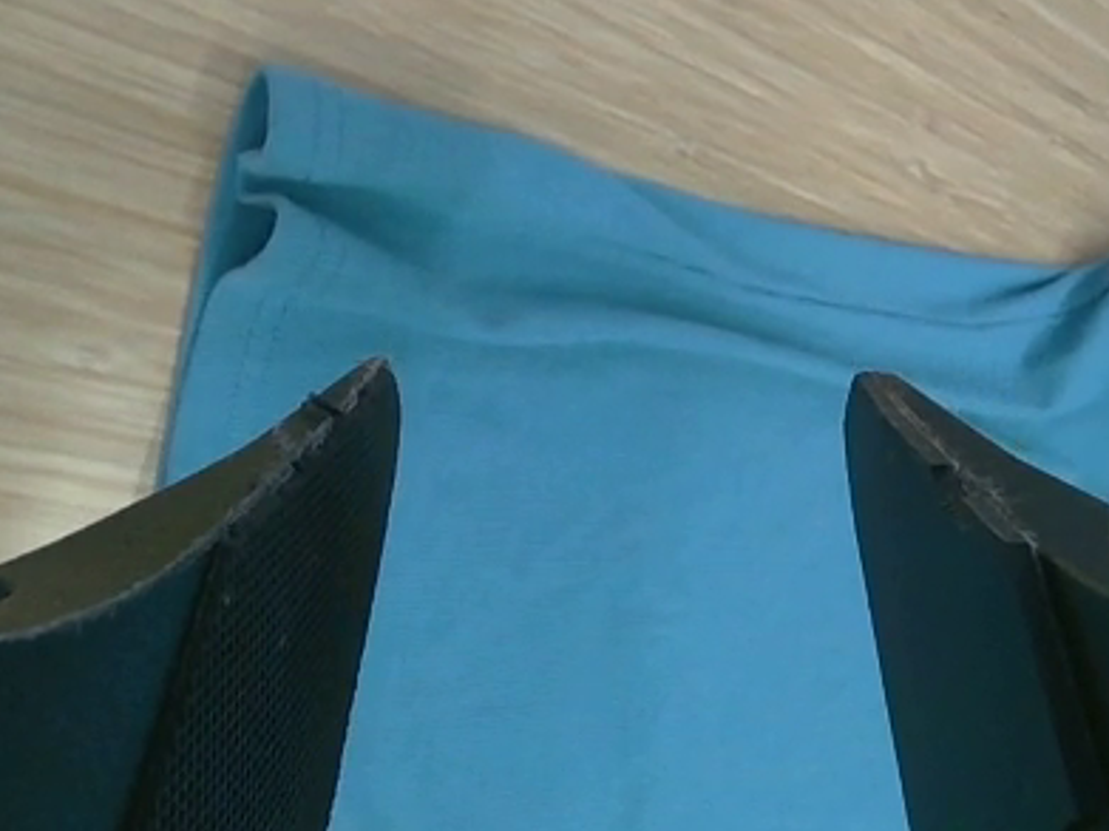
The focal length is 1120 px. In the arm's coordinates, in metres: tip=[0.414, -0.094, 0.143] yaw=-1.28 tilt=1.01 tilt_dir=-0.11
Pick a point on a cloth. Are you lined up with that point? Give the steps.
Cloth: pixel (616, 721)
Spot straight below the gripper: (344, 341)
Offset right in the picture ≈ 0.077 m
Offset up in the picture ≈ -0.106 m
Picture right, in the arm's axes = (cos(yaw), sin(yaw)) = (cos(-1.28), sin(-1.28)) = (0.287, -0.958)
Picture up, in the arm's axes = (-sin(yaw), cos(yaw)) = (0.958, 0.287)
Move = offset right * picture right + offset up * picture up = 0.077 * (0.287, -0.958) + (-0.106) * (0.958, 0.287) = (-0.079, -0.104) m
Goal = tip + move = (0.414, -0.094) + (-0.079, -0.104) = (0.335, -0.198) m
Distance to move = sqrt((-0.079)^2 + (-0.104)^2) = 0.131 m
Lined up (within 0.02 m)? 0.131 >= 0.02, so no
